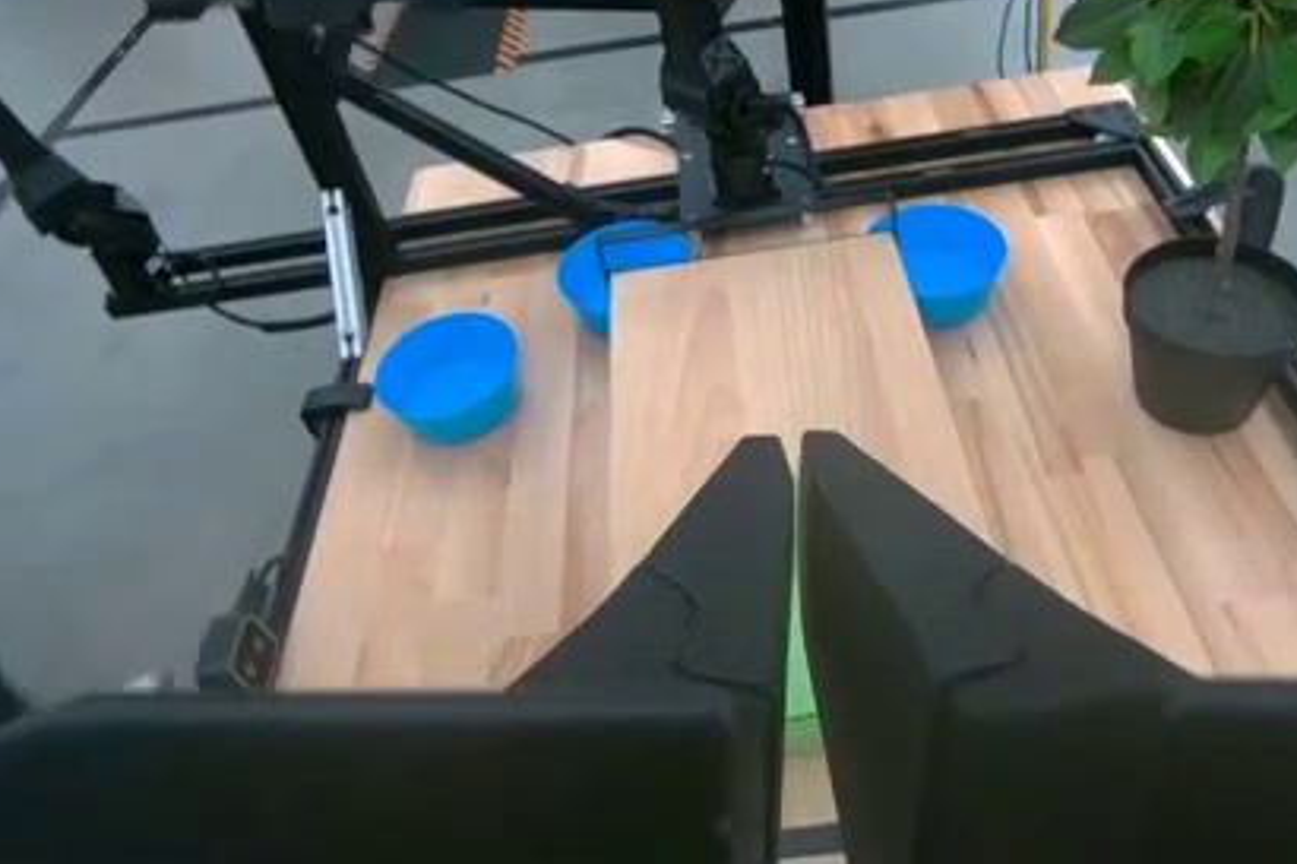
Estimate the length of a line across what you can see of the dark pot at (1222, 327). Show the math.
Physical size ≈ 10.9 cm
Edges: (1221, 273), (1221, 432)
Size in the image = 432 − 273 = 159 px
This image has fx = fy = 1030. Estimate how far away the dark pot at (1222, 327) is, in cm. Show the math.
Distance from the camera = focal length × physical size / size in the image = 1030 × 10.9 / 159 = 70.6 cm
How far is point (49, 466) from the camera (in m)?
2.069
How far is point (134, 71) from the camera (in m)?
3.359
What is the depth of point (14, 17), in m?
3.941
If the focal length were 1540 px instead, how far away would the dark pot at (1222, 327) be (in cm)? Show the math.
Distance from the camera = focal length × physical size / size in the image = 1540 × 10.9 / 159 = 105.6 cm
